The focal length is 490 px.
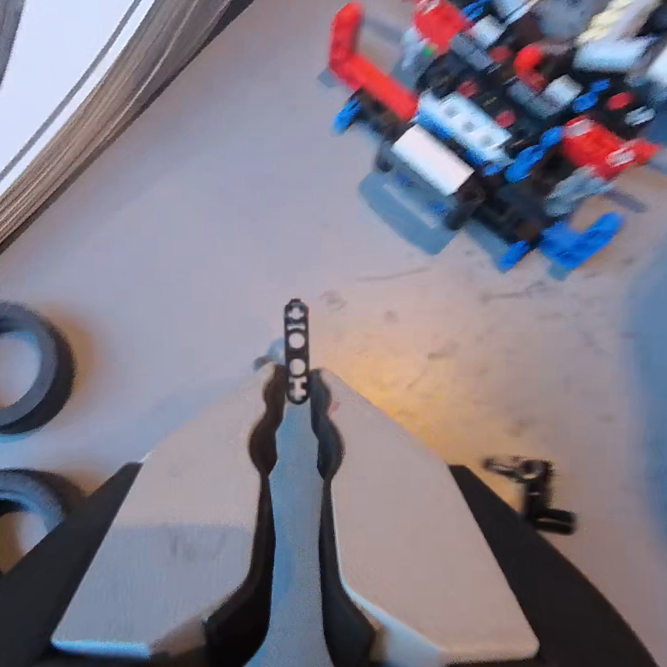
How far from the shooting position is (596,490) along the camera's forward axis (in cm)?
17.0

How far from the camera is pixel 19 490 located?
0.427ft

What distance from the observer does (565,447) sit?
17.4cm

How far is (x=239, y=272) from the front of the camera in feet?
0.597

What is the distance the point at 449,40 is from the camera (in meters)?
0.185

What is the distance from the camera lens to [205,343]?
0.566 ft

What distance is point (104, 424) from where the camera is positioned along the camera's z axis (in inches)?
6.31

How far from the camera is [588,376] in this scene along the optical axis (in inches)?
7.19
